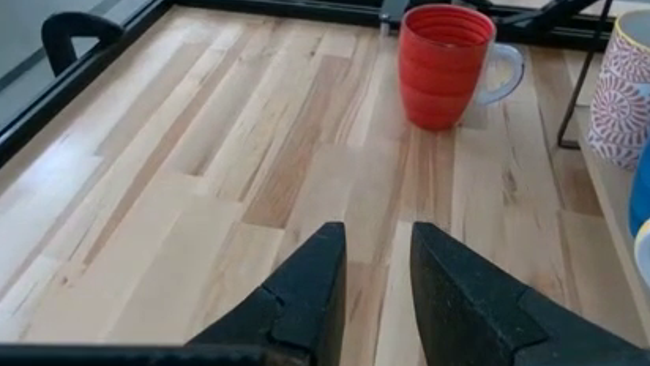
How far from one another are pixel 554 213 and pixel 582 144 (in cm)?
6.7

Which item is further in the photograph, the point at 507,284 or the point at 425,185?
the point at 425,185

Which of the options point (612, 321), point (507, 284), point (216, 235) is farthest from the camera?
point (216, 235)

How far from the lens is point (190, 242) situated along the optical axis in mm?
411

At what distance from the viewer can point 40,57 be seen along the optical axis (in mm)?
2296

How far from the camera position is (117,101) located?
55.2cm

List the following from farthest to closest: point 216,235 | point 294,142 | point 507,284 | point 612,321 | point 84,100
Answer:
point 84,100 > point 294,142 > point 216,235 > point 612,321 > point 507,284

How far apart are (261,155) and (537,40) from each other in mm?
408

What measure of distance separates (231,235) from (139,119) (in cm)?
19.4

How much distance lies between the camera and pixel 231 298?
1.222ft

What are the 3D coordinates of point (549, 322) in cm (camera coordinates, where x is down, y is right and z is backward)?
(1.8, 2.9, -6.5)

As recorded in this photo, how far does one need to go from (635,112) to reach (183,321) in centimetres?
36.1

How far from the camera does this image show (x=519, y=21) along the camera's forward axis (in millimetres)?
652

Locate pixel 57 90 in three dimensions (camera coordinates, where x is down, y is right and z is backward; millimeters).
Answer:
(-98, -282, -538)

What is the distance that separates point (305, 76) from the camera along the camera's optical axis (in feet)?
1.944

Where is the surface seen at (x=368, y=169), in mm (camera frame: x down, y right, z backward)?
(-13, 40, -476)

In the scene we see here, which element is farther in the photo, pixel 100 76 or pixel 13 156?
pixel 100 76

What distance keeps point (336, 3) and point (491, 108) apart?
28.3cm

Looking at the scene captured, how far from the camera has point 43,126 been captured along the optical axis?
51.7 centimetres

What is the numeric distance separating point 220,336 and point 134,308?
0.334 metres

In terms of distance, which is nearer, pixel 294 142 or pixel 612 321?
pixel 612 321

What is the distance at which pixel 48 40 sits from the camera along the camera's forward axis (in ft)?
2.017

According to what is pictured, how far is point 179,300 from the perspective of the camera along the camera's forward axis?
0.371 meters
